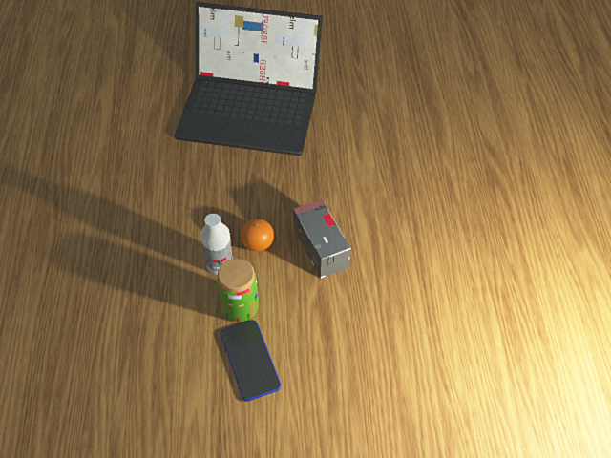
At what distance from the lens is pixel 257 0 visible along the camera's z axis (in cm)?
202.9

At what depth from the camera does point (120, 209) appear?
5.269ft

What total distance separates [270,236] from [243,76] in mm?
495

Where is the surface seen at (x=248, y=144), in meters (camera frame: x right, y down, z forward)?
(-0.131, -0.194, 1.702)

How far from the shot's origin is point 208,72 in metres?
1.819

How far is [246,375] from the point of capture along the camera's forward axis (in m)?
1.371

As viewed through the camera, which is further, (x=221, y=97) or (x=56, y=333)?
(x=221, y=97)

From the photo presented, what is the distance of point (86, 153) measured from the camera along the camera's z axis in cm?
170.1

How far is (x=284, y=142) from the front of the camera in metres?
1.706

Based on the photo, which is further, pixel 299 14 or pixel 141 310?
pixel 299 14

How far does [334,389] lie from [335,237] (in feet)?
0.992

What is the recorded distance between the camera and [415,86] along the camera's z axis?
1.834m

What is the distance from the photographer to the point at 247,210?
1.606 metres

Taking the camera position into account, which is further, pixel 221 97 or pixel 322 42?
pixel 322 42

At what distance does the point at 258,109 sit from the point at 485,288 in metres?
0.683

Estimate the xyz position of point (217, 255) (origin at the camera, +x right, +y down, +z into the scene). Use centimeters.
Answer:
(-17.3, 5.1, 145.1)

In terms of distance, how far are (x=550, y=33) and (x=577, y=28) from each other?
0.079 meters
